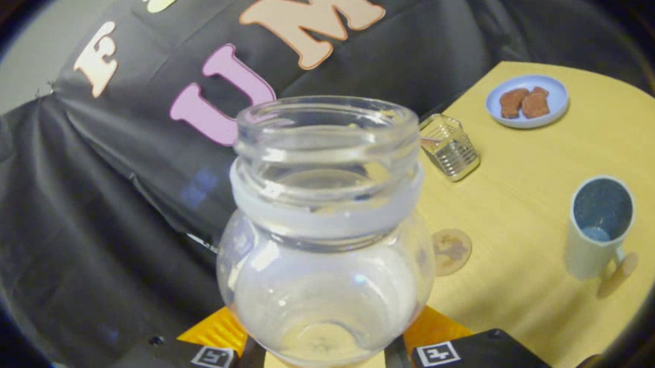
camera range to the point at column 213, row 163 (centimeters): 72.0
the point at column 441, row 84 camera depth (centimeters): 65.8
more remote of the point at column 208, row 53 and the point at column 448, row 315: point at column 208, row 53
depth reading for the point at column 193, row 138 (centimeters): 67.5
